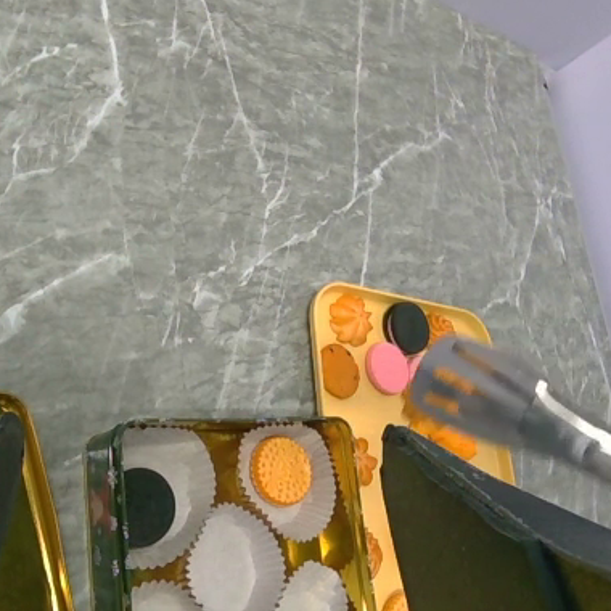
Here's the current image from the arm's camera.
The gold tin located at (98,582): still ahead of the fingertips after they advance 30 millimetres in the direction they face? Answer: Yes.
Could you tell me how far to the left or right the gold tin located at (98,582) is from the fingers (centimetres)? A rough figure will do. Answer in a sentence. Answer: The left/right gap between the gripper fingers and the gold tin located at (98,582) measures 6 centimetres to the left.
